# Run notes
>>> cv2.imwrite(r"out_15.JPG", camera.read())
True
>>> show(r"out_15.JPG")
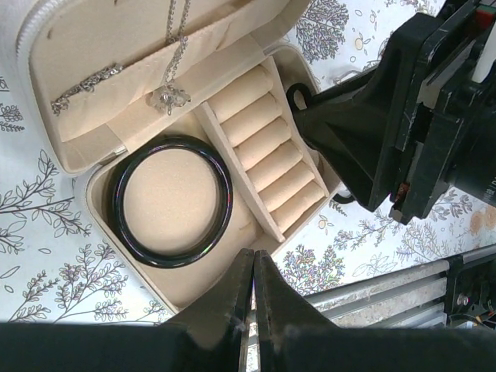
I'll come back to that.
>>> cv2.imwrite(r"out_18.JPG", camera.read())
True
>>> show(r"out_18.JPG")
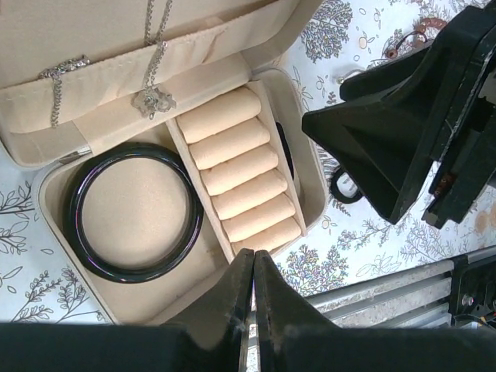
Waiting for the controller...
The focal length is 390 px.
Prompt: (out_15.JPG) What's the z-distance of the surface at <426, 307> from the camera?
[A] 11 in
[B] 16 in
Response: B

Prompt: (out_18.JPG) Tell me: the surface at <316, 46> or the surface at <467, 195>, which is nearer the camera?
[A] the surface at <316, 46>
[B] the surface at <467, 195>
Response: B

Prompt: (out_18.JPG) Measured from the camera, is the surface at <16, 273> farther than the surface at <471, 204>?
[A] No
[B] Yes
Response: B

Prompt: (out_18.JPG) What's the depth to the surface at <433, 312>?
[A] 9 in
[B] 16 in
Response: B

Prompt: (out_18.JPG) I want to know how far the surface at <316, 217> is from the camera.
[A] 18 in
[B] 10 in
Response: B

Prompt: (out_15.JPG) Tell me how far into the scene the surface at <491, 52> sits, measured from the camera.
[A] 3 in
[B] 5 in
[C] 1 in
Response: B

